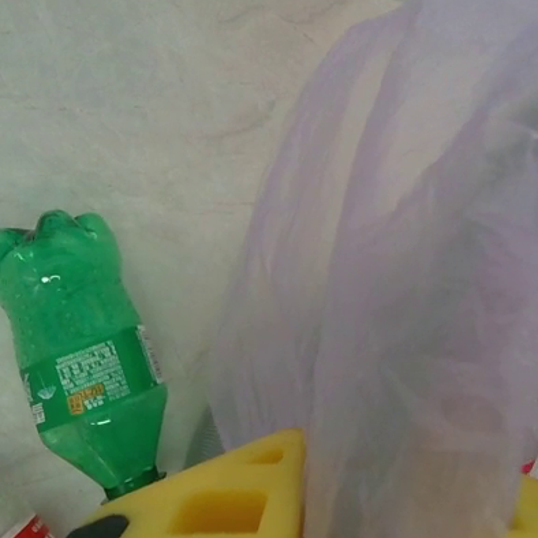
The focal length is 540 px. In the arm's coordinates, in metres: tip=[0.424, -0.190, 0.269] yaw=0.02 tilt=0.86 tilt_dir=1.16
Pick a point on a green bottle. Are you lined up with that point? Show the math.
Green bottle: at (78, 363)
Where the gripper would land, going straight down: (340, 457)
Error right in the picture ≈ -0.042 m
Error up in the picture ≈ 0.033 m
Picture right, in the arm's axes = (cos(yaw), sin(yaw)) = (cos(0.02), sin(0.02)) = (1.000, 0.020)
Picture up, in the arm's axes = (-sin(yaw), cos(yaw)) = (-0.020, 1.000)
Move = error right * picture right + error up * picture up = -0.042 * (1.000, 0.020) + 0.033 * (-0.020, 1.000) = (-0.043, 0.032) m
New position = tip + move = (0.424, -0.190) + (-0.043, 0.032) = (0.381, -0.158) m
Length of the move = sqrt((-0.043)^2 + 0.032^2) = 0.054 m
Lined up (within 0.02 m)? 0.054 >= 0.02, so no
